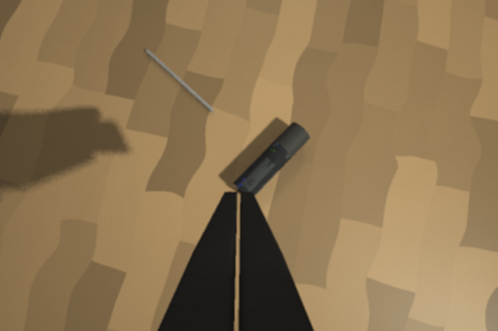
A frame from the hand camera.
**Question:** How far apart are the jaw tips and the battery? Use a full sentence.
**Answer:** The battery is located 110 mm from the end effector's fingertips.

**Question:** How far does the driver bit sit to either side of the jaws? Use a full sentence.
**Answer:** Laterally, the driver bit lies away from the gripper tips by 49 mm left.

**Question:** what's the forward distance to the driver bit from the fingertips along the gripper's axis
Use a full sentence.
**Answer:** The axial distance from the jaws to the driver bit is 151 mm.

